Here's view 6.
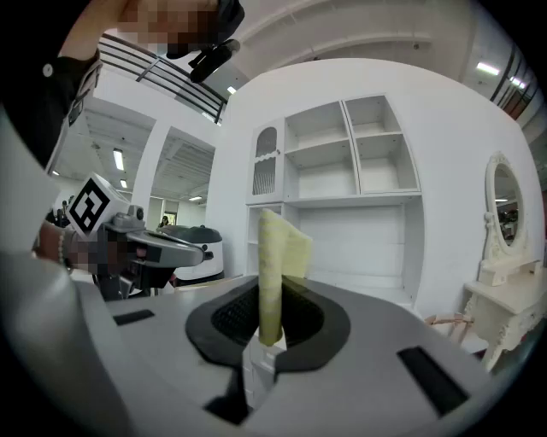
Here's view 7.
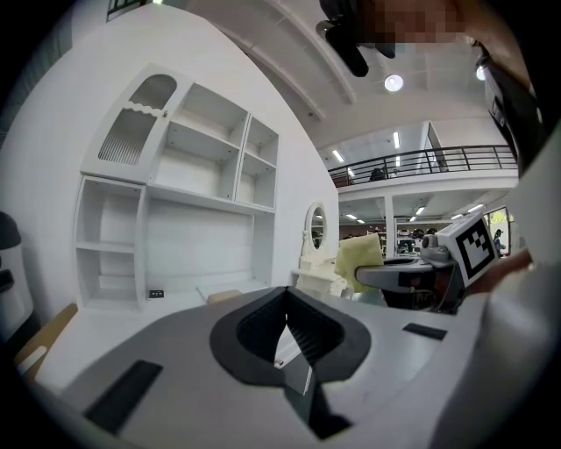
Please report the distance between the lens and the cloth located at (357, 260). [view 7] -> Roughly 0.17 metres
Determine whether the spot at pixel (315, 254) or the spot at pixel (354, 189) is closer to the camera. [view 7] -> The spot at pixel (315, 254)
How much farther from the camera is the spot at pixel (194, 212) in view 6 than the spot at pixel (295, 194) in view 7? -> 3.50 metres
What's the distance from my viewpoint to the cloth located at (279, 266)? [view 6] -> Roughly 0.09 metres
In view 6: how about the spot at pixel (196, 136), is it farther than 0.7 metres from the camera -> Yes
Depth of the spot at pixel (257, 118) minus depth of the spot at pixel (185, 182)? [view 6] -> Roughly -2.05 metres
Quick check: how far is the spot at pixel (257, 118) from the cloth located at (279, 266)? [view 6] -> Roughly 1.81 metres
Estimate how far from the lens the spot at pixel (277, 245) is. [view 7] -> Roughly 1.22 metres
